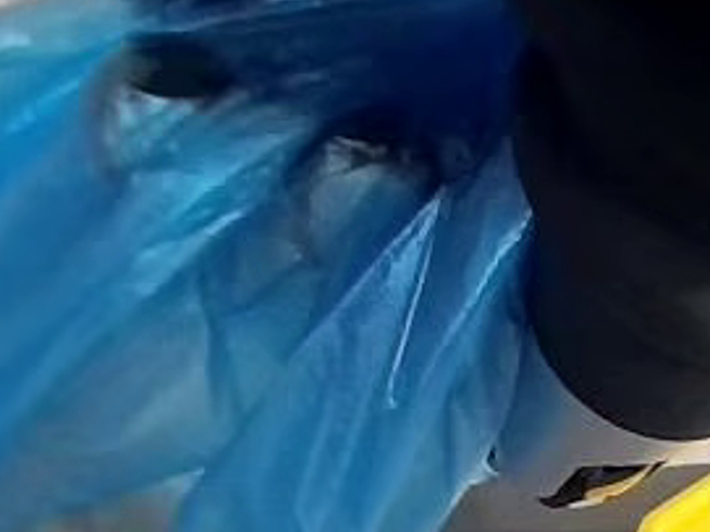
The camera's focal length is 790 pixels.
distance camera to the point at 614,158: 63 mm
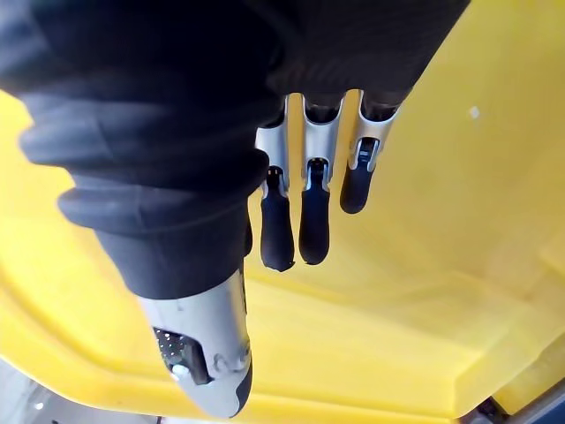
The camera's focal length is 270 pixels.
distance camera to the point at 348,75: 71 mm
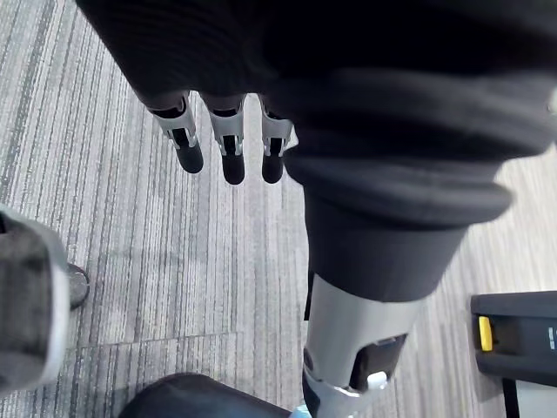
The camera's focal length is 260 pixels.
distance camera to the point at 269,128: 147 mm
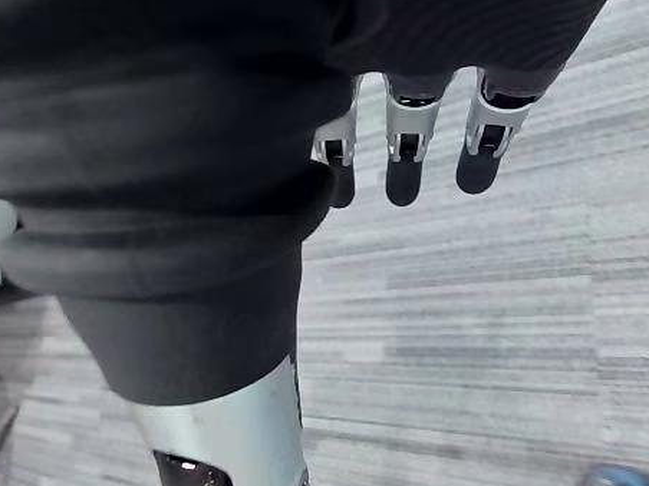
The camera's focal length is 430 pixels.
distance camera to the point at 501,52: 86 mm
